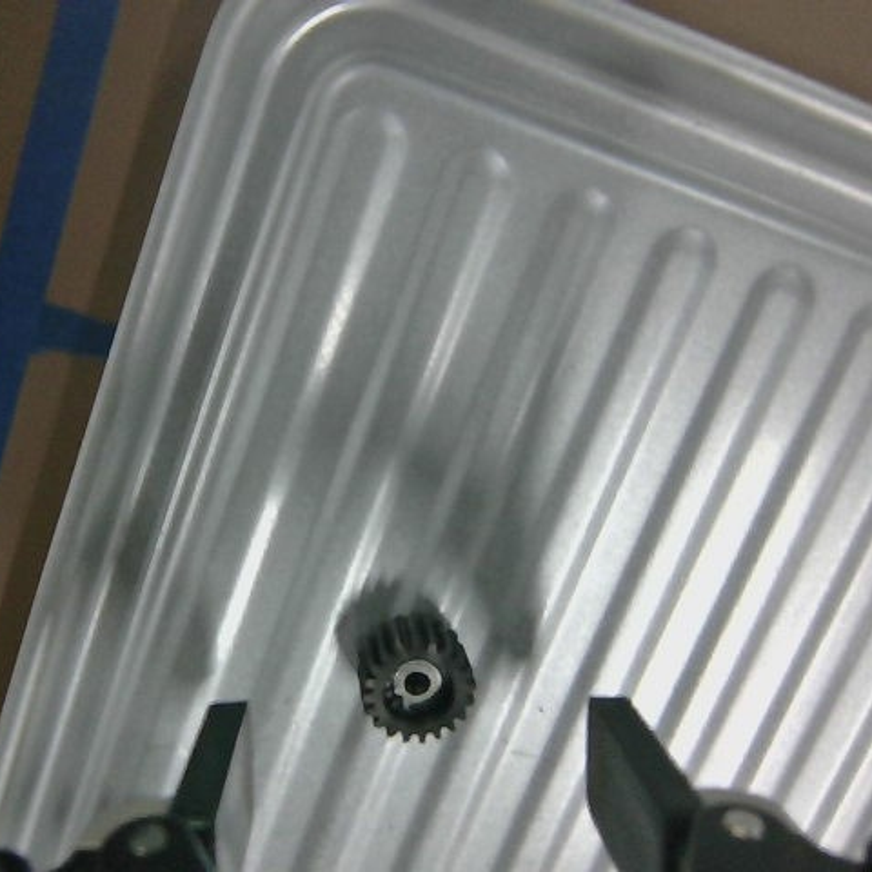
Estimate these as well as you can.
How far off is the small black toothed gear seen at (416,682) from whoever took this picture in cm? Round it. Write numbers in words. Answer: sixteen centimetres
Up or down in my own frame, to aim at the small black toothed gear seen at (416,682)? Answer: up
